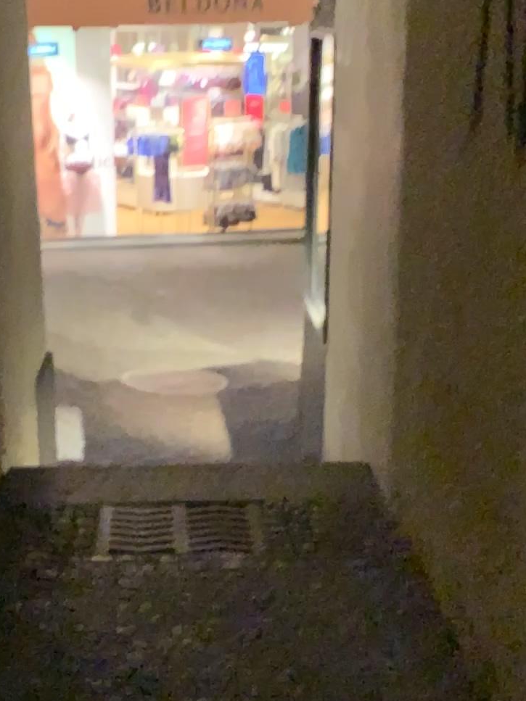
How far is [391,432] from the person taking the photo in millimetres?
3858

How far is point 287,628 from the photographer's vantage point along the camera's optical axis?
298cm

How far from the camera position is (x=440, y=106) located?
2800mm

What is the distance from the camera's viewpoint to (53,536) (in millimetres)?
3565

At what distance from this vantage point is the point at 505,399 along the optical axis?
7.40 feet

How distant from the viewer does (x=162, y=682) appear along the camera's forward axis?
2703 millimetres

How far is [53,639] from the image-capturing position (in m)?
2.89

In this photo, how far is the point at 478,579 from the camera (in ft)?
8.25

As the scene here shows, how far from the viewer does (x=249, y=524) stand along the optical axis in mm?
3656

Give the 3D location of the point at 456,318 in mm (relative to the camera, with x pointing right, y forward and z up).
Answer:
(435, 2668, 74)

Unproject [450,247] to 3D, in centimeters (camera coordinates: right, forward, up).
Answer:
(43, 271, 24)
